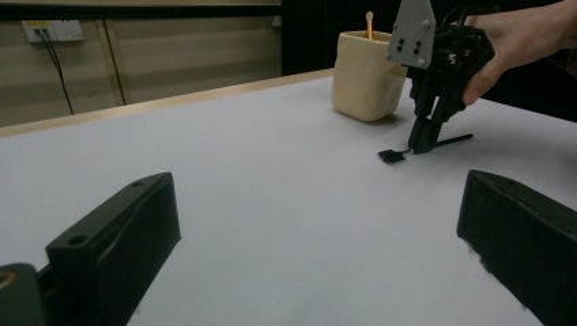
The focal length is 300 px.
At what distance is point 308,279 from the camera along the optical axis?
0.644 feet

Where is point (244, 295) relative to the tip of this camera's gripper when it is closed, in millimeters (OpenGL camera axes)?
(-37, -75, -70)

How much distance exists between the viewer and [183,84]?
1.57 metres

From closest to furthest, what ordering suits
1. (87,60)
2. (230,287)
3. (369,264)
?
(230,287)
(369,264)
(87,60)

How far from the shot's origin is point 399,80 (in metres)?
0.41

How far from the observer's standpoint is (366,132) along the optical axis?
39.8 cm

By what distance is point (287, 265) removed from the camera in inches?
8.09

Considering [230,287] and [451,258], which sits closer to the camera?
[230,287]

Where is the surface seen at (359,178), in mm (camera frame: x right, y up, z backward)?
(72, -15, -302)

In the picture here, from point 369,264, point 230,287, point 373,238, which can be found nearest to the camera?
point 230,287

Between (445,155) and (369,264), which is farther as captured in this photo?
(445,155)

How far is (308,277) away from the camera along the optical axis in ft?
0.65

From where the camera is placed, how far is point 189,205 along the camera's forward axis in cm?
25.3

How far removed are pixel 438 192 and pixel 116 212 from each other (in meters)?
0.29

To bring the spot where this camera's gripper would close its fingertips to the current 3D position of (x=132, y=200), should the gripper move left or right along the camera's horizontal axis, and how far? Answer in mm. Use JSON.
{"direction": "left", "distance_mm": 46}

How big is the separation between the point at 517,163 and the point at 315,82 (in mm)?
357

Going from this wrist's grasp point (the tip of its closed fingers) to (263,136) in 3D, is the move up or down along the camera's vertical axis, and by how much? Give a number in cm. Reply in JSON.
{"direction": "up", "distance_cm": 4.1}

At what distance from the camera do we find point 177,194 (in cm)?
26.3

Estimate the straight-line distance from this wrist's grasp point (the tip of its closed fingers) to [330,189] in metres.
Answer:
0.17

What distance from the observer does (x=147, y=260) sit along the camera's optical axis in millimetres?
73

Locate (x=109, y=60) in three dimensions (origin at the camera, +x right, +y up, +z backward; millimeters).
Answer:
(-793, 457, -1295)

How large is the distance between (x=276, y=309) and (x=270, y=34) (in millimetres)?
1837

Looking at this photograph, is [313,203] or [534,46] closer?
[313,203]

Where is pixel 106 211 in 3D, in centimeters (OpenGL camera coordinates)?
(-4.1, -1.1, -6.6)

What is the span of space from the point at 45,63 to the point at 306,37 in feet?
3.57

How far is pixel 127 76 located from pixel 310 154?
1.36 m

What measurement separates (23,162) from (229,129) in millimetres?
212
